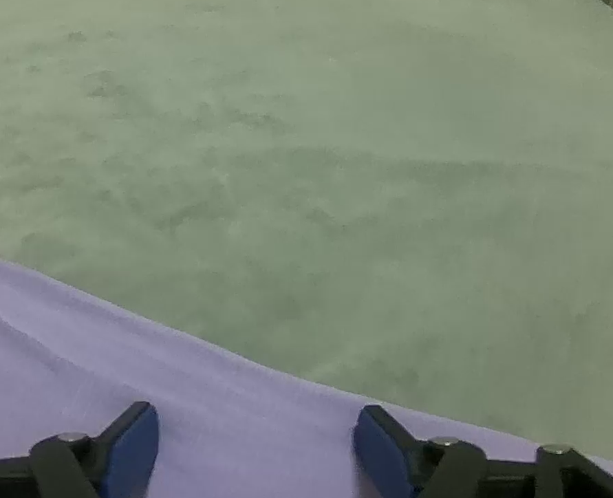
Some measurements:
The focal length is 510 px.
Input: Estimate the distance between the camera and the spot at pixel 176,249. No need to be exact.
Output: Relative to the camera, the spot at pixel 176,249 sits at a depth of 22 cm.
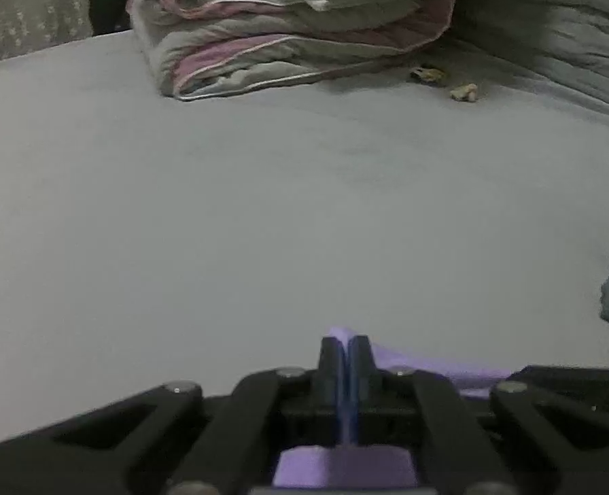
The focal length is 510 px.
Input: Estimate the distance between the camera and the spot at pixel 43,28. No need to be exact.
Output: Relative to the camera, the spot at pixel 43,28 sits at a depth of 168 cm.
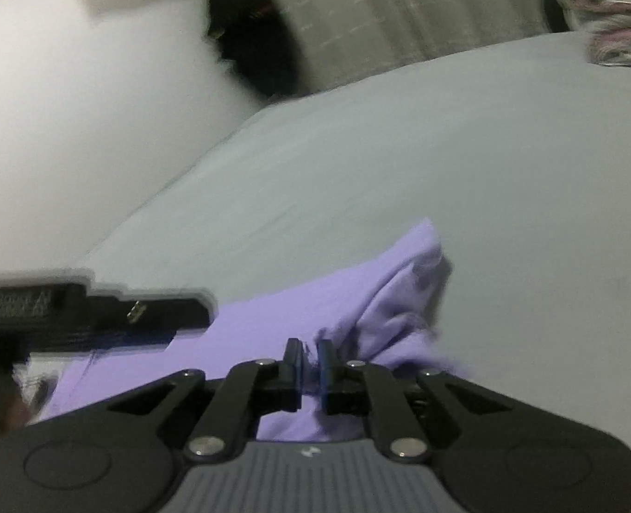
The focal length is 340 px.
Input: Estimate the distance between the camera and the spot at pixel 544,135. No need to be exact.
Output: Relative to the camera, the spot at pixel 544,135 sits at a depth of 30 cm.
